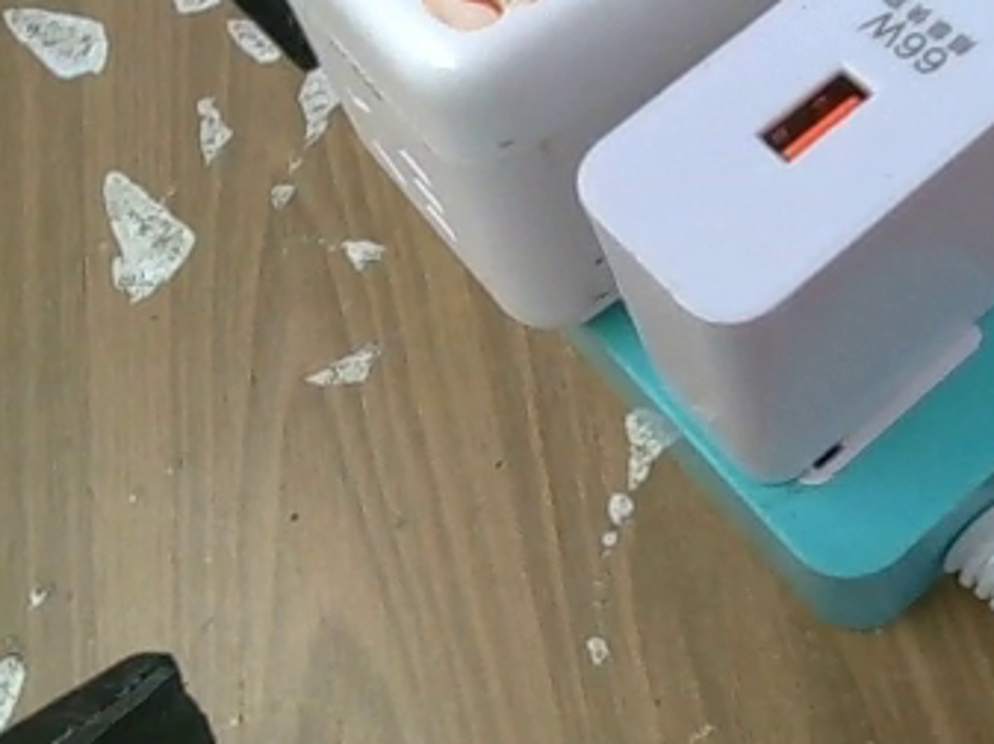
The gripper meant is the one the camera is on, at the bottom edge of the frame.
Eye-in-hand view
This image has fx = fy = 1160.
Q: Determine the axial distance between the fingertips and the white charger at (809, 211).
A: 3.7 centimeters.
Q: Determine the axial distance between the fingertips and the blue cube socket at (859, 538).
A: 5.2 centimeters.
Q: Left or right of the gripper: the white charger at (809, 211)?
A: Right.
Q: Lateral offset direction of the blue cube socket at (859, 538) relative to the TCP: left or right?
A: Right.
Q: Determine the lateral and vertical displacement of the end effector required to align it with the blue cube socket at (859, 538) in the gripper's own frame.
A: Right: 2.5 centimeters, down: 2.1 centimeters.
